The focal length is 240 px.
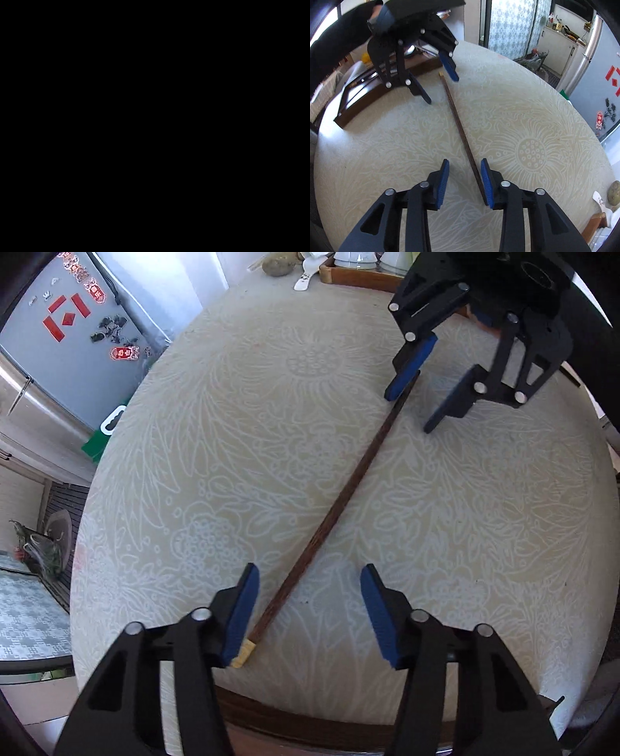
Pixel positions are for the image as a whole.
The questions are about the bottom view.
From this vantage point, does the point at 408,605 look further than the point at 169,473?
No

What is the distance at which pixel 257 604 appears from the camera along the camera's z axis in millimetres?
112

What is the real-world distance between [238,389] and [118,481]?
118 mm

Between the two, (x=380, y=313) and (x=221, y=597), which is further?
(x=380, y=313)

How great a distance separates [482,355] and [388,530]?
202 mm

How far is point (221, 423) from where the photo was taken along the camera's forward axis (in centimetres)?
14.3

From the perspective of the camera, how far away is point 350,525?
0.387ft

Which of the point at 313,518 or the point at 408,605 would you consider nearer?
the point at 408,605

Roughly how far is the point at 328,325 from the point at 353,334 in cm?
2.7

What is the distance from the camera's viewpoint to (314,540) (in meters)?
0.12

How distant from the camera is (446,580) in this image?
105mm

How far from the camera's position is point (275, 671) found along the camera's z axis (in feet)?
0.34

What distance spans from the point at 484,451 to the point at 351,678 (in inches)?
6.20

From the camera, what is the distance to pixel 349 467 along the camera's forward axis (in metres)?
0.13

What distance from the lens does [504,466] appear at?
11.6 centimetres

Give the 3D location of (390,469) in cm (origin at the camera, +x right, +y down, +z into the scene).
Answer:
(4.5, -2.1, 12.3)

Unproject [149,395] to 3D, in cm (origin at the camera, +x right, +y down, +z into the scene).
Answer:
(-14.6, -10.4, 16.4)
